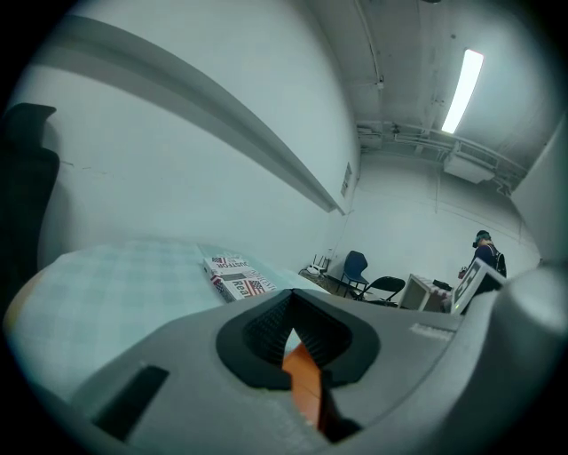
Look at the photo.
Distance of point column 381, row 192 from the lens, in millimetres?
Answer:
2518
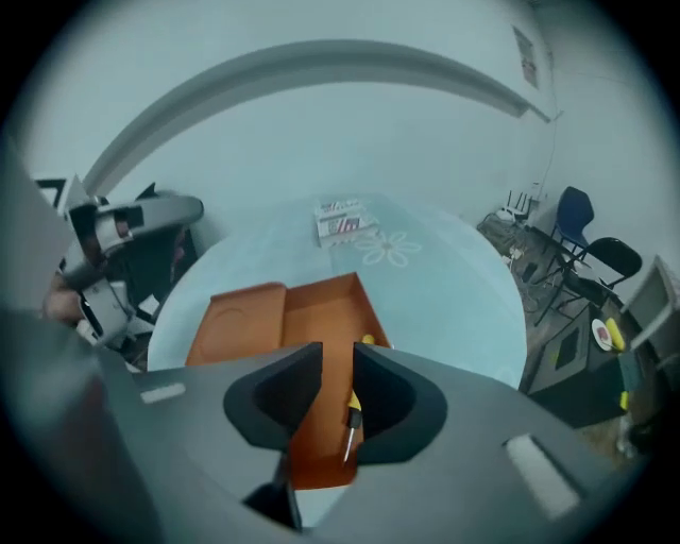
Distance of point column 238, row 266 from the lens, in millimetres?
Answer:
422
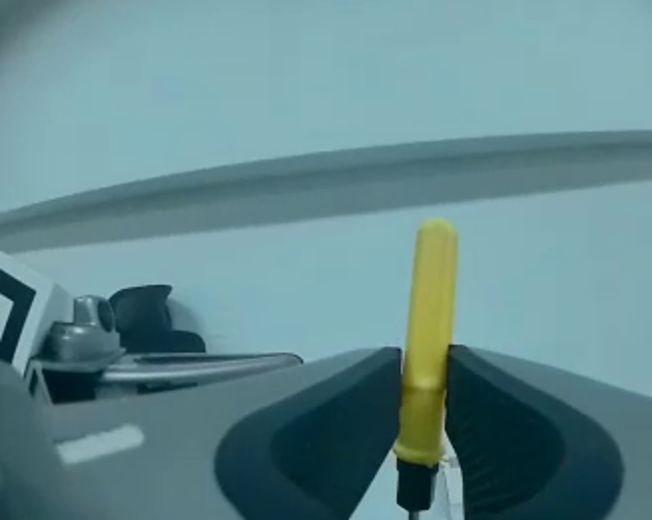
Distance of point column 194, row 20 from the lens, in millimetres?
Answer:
1048
